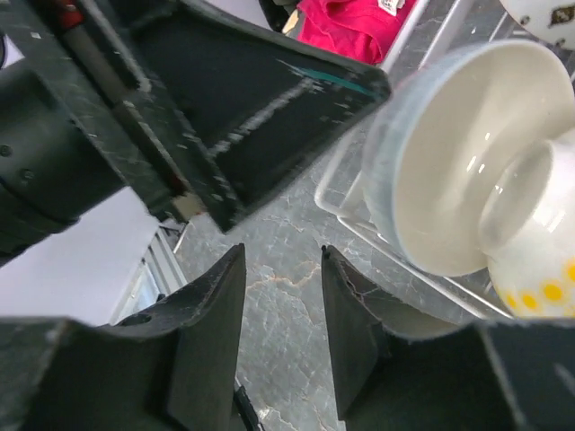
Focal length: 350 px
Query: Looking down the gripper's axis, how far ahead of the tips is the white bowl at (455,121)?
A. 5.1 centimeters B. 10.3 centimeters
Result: A.
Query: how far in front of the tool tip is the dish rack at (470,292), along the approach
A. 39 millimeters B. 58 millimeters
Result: A.
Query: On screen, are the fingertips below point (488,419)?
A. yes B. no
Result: B.
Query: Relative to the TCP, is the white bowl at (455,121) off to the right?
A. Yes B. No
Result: A.
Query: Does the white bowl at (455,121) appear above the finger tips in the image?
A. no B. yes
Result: B.
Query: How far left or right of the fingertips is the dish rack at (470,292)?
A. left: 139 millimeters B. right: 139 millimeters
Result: B.
